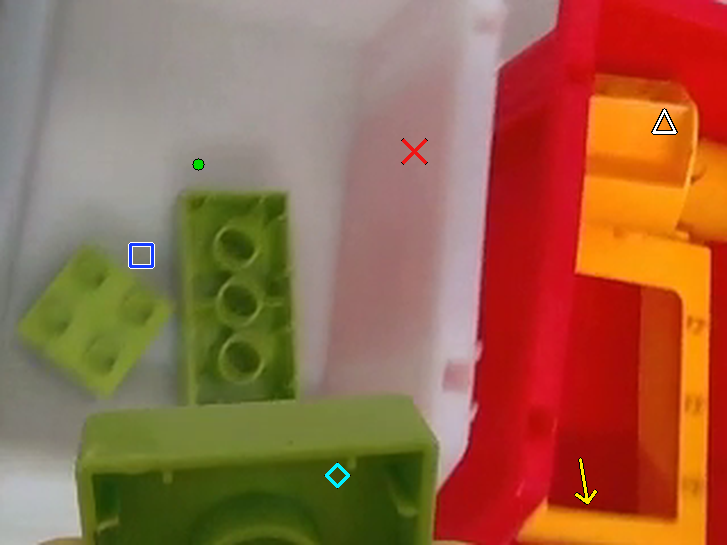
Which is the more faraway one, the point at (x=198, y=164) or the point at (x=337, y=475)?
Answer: The point at (x=198, y=164)
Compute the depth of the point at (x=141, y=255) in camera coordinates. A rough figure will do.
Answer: 26 centimetres
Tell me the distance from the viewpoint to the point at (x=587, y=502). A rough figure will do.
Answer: 30 centimetres
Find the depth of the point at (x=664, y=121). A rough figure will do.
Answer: 25 centimetres
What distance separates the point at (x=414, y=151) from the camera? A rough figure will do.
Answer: 24 centimetres
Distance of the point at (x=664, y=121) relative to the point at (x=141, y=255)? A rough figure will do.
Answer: 15 centimetres
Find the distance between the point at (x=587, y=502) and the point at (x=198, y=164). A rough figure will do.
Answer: 17 centimetres
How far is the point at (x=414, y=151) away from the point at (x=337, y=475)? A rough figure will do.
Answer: 17 centimetres
